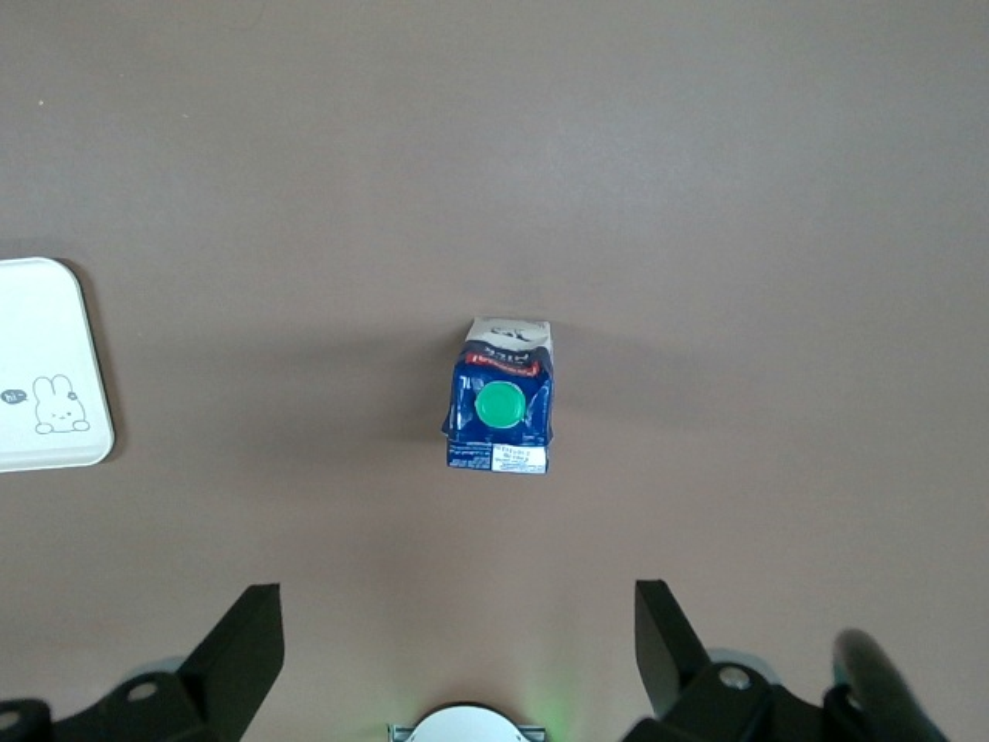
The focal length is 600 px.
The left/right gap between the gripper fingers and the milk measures 1.5 cm to the right.
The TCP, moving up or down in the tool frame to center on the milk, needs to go 1.1 cm up.
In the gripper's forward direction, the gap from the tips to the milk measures 24.4 cm.
